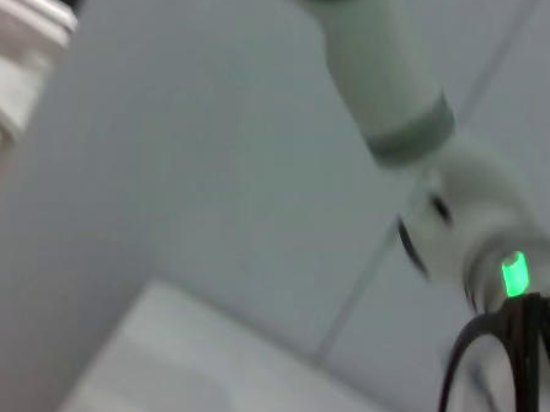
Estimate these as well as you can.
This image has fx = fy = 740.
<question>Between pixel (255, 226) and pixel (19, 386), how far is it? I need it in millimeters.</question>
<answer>Roughly 288 millimeters</answer>
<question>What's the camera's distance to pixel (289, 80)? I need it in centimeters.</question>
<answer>Roughly 68.2 centimeters</answer>
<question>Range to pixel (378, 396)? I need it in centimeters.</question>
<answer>Roughly 74.8 centimeters</answer>
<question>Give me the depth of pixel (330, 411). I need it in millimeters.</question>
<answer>Roughly 650 millimeters</answer>
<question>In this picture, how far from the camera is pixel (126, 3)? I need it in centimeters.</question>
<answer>Roughly 66.4 centimeters</answer>
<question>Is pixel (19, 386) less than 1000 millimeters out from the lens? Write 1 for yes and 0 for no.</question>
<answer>1</answer>
